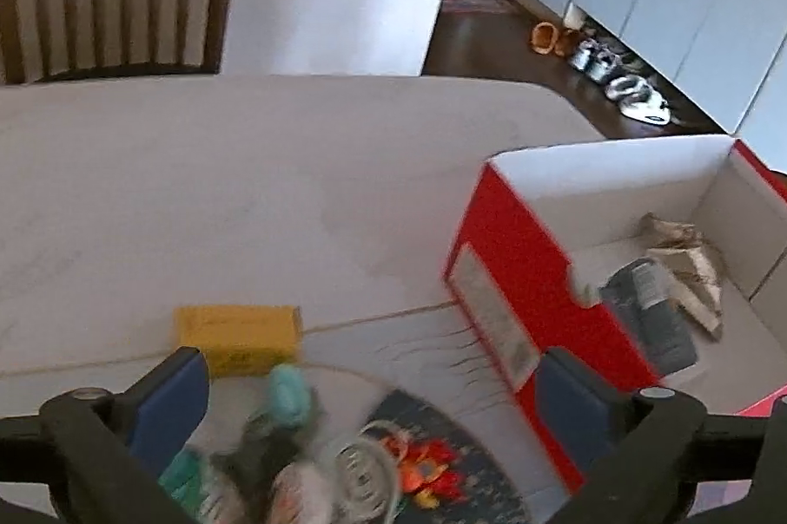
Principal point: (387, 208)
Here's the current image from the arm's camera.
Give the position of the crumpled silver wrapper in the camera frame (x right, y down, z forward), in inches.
9.8, 1.7, 18.8
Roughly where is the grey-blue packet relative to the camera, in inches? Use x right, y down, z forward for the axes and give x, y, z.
7.2, 3.1, 15.5
